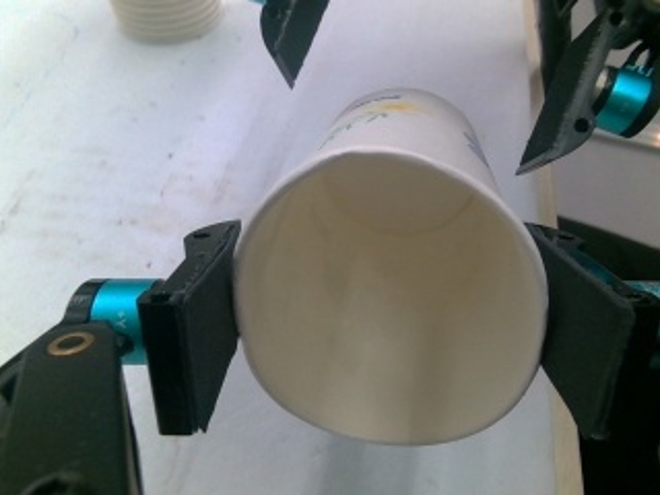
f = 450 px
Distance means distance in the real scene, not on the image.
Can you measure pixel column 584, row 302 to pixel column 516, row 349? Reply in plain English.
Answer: Measured in 3D, the distance from pixel column 584, row 302 to pixel column 516, row 349 is 17 mm.
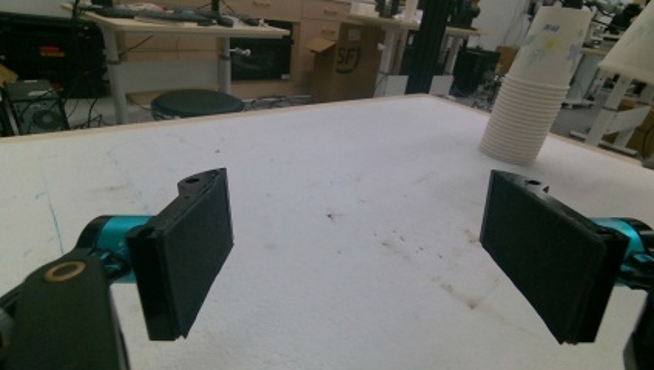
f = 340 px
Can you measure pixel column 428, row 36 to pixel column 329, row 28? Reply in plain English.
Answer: Measured in 3D, the distance from pixel column 428, row 36 to pixel column 329, row 28 is 1653 mm.
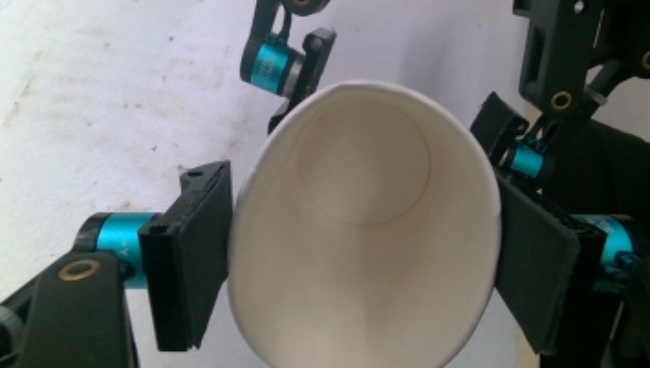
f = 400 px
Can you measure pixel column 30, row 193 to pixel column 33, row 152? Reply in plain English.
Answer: Measured in 3D, the distance from pixel column 30, row 193 to pixel column 33, row 152 is 22 mm.
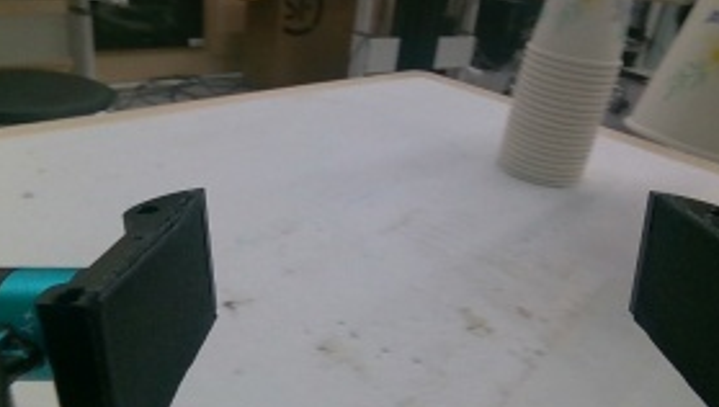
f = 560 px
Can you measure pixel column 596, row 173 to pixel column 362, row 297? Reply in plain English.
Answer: Measured in 3D, the distance from pixel column 596, row 173 to pixel column 362, row 297 is 308 mm.
